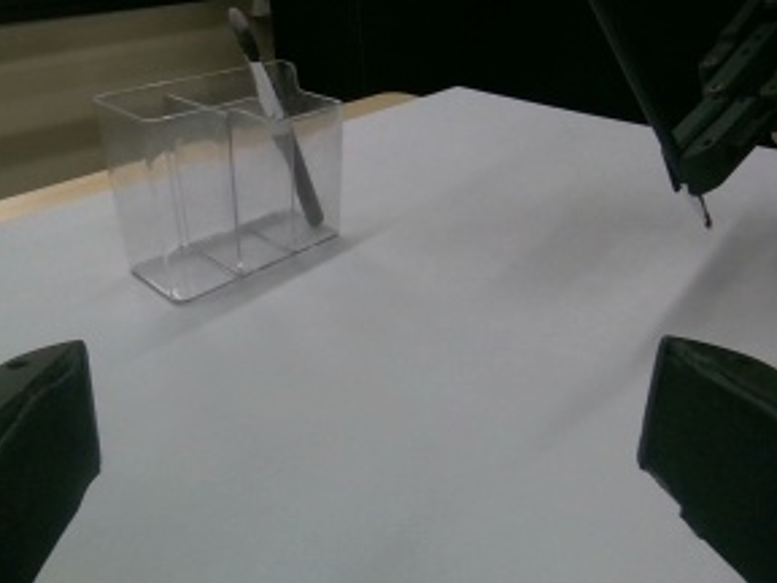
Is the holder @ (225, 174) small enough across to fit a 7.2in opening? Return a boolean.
True
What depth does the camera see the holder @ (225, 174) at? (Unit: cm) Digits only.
29.9
